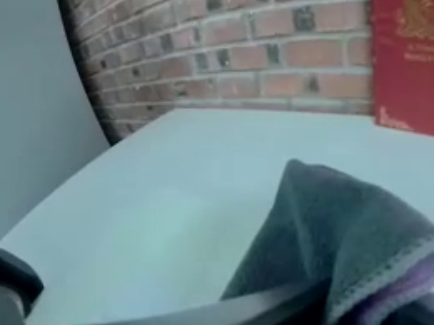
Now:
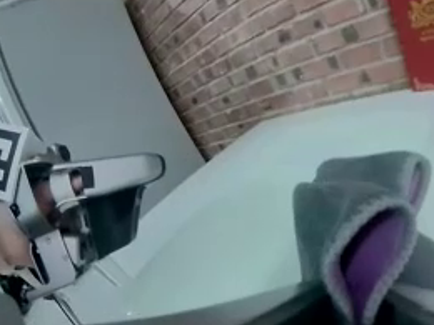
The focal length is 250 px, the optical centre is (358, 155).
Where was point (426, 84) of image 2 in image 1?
[396, 119]
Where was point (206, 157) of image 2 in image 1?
[111, 137]
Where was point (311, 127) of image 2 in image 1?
[221, 146]
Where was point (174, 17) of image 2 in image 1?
out of view
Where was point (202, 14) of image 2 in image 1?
out of view
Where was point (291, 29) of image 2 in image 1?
out of view
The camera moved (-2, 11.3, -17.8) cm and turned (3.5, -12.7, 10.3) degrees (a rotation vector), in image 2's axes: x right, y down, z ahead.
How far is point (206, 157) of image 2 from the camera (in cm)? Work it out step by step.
Match in image 1: (111, 137)
Lens distortion: too large to triangulate
Estimated depth ≈ 110.8 cm
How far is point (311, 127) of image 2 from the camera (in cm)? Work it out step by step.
Match in image 1: (221, 146)
Lens distortion: too large to triangulate
Estimated depth ≈ 60.7 cm
